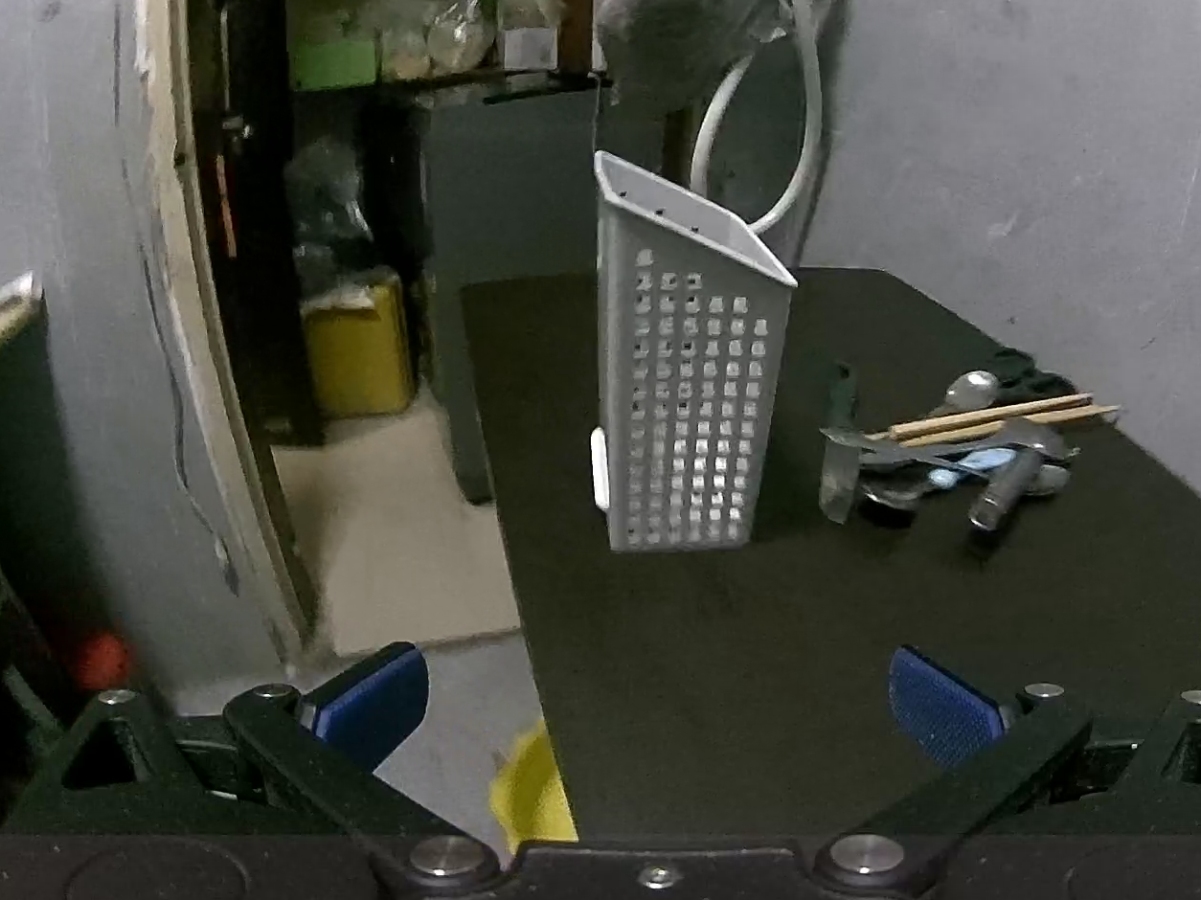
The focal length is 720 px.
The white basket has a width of 3.0 inches.
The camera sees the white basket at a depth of 10.8 inches.
